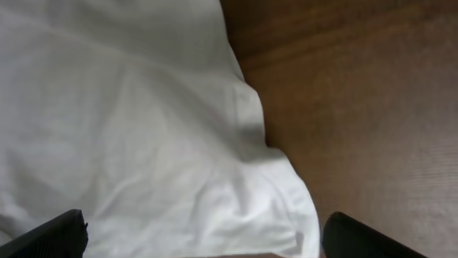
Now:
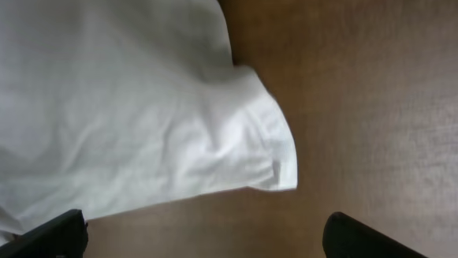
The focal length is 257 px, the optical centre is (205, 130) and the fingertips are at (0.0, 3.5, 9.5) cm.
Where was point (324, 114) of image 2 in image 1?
[346, 194]
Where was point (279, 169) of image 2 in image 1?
[302, 240]
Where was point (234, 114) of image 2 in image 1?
[263, 186]
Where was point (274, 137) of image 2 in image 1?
[299, 211]
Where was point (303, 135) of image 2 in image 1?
[326, 211]
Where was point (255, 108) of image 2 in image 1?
[283, 184]
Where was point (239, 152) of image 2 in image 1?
[264, 220]
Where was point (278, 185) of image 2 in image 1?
[301, 254]
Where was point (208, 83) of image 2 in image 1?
[242, 158]
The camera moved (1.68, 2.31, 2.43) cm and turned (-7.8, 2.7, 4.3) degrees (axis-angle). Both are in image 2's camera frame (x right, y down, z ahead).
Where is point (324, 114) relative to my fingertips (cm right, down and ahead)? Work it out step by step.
In image 1: (346, 194)
Lens distortion: small
With the camera's turn undone = (346, 194) rotated by (7.8, -2.7, -4.3) degrees = (331, 147)
Parallax in y = 147 - 114 = 33 px
Pixels from centre = 147 - 130 = 17 px
Depth = (focal length * move down - pixels from centre * move ahead) / parallax = (257 * 2.31 - 17 * 2.43) / 33 = (593.67 - 41.31) / 33 = 552.36 / 33 = 16.7 cm
Right of the camera = (x - centre x) * depth / focal length = (324 - 205) * 16.7 / 257 = 7.7 cm
Down from the camera = (y - centre y) * depth / focal length = (114 - 130) * 16.7 / 257 = -1.0 cm
Offset = (right, down, depth) - fingertips = (7.7, -1.0, 16.7) - (0.0, 3.5, 9.5) = (7.7, -4.5, 7.2) cm
If I closed now, would that point be between the fingertips? no
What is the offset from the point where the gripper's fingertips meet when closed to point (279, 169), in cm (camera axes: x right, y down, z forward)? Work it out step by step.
In image 1: (302, 240)
Lens distortion: small
With the camera's turn undone = (302, 240) rotated by (7.8, -2.7, -4.3) degrees = (291, 193)
Parallax in y = 193 - 169 = 24 px
Pixels from centre = 193 - 130 = 63 px
Depth = (focal length * move down - pixels from centre * move ahead) / parallax = (257 * 2.31 - 63 * 2.43) / 24 = (593.67 - 153.09) / 24 = 440.58 / 24 = 18.4 cm
Right of the camera = (x - centre x) * depth / focal length = (279 - 205) * 18.4 / 257 = 5.3 cm
Down from the camera = (y - centre y) * depth / focal length = (169 - 130) * 18.4 / 257 = 2.8 cm
Offset = (right, down, depth) - fingertips = (5.3, 2.8, 18.4) - (0.0, 3.5, 9.5) = (5.3, -0.7, 8.9) cm
If I closed now, would that point be between the fingertips? no
